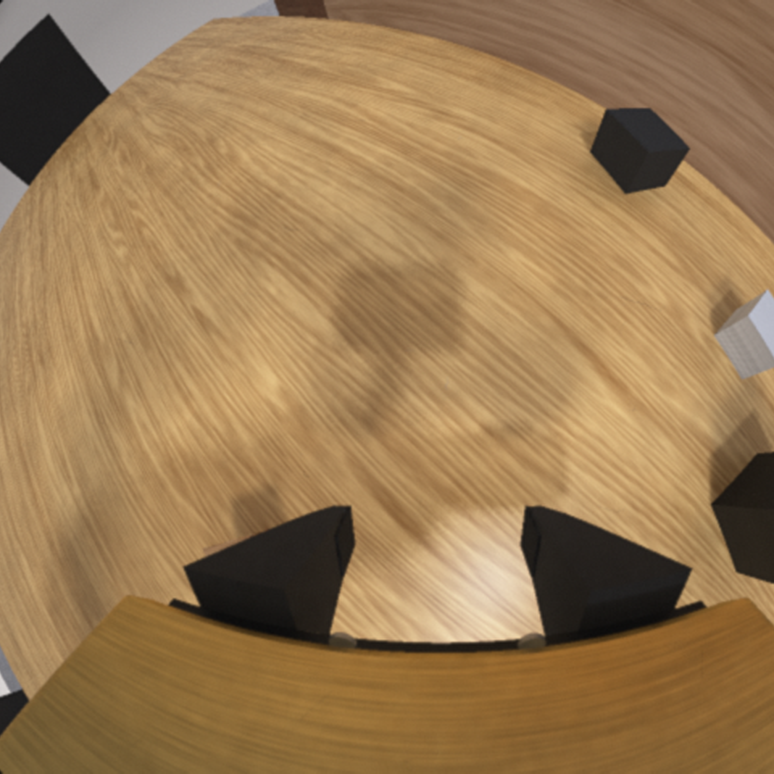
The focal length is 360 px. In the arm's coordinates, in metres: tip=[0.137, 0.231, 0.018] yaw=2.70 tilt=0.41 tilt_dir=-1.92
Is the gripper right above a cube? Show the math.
Cube: at (757, 336)
Where the gripper would land: (442, 506)
Gap right in the picture ≈ 0.178 m
Gap up in the picture ≈ 0.080 m
Picture right, in the arm's axes = (cos(yaw), sin(yaw)) = (cos(2.70), sin(2.70)) = (-0.904, 0.427)
Picture up, in the arm's axes = (-sin(yaw), cos(yaw)) = (-0.427, -0.904)
Move = gap right · picture right + gap up · picture up = 0.178 · (-0.904, 0.427) + 0.080 · (-0.427, -0.904) = (-0.195, 0.004) m
Target = tip + move = (0.137, 0.231) + (-0.195, 0.004) = (-0.058, 0.235) m
Distance to move = √((-0.195)² + 0.004²) = 0.195 m
Lined up (within 0.02 m)? 0.195 ≥ 0.02, so no
